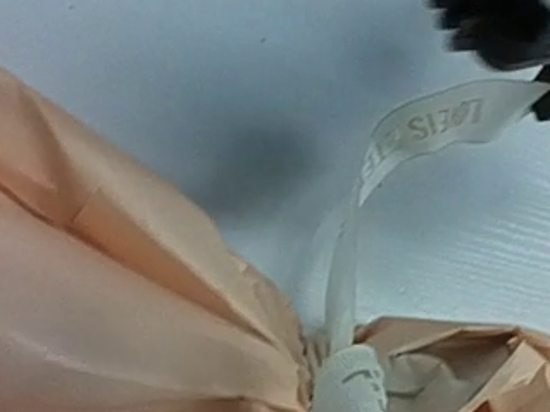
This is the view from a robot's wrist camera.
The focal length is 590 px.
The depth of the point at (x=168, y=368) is 152 millimeters.
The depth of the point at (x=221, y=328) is 167 millimeters.
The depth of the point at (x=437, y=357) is 180 millimeters.
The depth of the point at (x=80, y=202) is 185 millimeters.
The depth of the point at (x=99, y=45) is 271 millimeters.
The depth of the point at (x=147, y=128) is 260 millimeters.
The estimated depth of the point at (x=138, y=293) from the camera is 158 millimeters.
